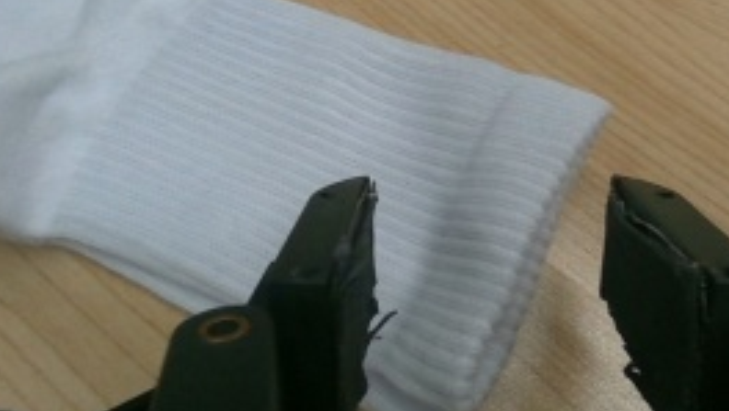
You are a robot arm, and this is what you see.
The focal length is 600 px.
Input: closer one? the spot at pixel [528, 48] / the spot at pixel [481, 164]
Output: spot at pixel [481, 164]
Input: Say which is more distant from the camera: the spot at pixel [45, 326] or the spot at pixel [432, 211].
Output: spot at pixel [45, 326]
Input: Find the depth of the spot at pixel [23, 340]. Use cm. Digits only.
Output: 14.0
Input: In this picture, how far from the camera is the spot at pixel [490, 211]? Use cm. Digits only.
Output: 10.8
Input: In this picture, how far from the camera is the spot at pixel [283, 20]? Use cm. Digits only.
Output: 15.3
